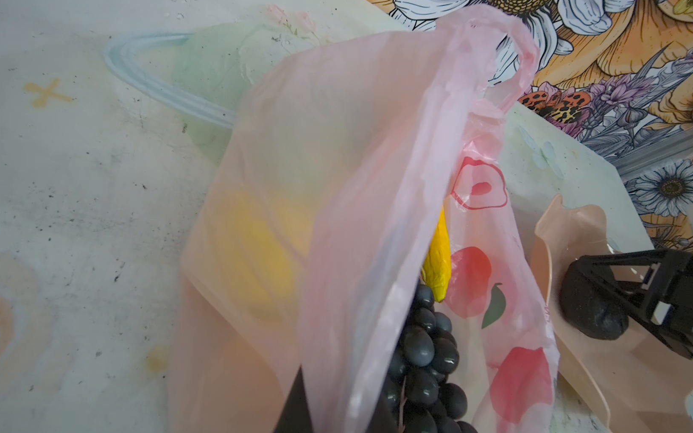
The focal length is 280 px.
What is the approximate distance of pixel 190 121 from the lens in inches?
8.40

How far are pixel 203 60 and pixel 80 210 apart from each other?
5.90 inches

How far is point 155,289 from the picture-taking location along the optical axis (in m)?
0.168

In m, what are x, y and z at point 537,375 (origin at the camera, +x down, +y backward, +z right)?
(0.093, -0.192, 0.120)

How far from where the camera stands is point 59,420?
0.439ft

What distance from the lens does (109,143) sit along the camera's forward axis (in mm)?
180

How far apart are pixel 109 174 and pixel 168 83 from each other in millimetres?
84

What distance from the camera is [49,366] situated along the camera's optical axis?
0.451ft

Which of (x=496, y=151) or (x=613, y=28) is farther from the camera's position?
(x=613, y=28)

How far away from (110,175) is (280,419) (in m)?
0.185

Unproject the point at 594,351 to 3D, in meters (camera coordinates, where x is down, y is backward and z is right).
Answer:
(0.147, -0.358, 0.291)

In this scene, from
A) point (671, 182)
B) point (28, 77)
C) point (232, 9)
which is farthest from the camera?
point (671, 182)

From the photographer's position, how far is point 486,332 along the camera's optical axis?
0.750 ft

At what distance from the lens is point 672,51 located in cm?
48.1

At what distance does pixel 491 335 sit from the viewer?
0.738ft

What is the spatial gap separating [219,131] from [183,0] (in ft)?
0.452

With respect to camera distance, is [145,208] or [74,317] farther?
[145,208]

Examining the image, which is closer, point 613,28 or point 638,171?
point 613,28

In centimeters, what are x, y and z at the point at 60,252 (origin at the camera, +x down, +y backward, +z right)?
(1.8, -15.1, -15.5)

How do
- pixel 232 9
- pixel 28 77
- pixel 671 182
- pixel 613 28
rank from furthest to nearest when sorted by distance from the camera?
pixel 671 182, pixel 613 28, pixel 232 9, pixel 28 77

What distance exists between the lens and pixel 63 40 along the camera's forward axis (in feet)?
0.611

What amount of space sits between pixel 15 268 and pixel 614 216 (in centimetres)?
81.9

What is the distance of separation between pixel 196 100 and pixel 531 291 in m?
0.294
